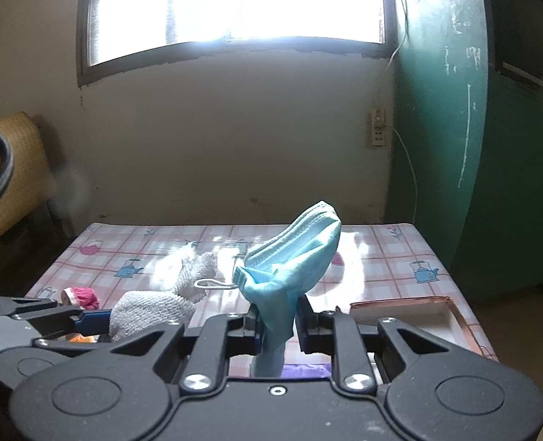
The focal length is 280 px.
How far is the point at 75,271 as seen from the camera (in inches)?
18.85

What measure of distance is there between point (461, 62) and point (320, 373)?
79.4 cm

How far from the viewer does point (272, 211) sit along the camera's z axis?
4.059 ft

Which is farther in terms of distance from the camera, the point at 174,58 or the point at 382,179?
the point at 382,179

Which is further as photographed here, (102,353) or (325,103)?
(325,103)

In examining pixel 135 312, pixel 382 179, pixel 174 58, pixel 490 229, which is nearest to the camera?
pixel 135 312

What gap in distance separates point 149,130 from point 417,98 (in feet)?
3.475

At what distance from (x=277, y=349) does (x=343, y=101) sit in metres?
1.099

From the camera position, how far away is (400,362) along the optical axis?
0.204ft

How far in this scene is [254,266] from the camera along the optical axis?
14.3 cm

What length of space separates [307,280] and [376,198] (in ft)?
3.973

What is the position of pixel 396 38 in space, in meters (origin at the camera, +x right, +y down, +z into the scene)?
(0.506, -0.768, 0.870)

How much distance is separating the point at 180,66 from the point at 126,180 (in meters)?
0.563

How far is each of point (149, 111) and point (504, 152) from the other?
1251mm

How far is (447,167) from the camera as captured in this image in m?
0.689

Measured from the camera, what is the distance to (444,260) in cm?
71.5

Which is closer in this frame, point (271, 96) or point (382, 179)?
point (271, 96)

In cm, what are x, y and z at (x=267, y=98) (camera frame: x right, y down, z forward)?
(-1.8, -48.2, 101.4)

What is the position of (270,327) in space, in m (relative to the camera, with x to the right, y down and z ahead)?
(-0.001, 0.042, 0.104)

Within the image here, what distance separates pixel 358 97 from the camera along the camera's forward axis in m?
1.009

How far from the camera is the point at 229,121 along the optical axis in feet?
3.444

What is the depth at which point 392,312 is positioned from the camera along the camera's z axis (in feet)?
1.154

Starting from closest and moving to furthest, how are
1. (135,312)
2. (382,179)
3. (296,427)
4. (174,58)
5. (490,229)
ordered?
(296,427) < (135,312) < (490,229) < (174,58) < (382,179)
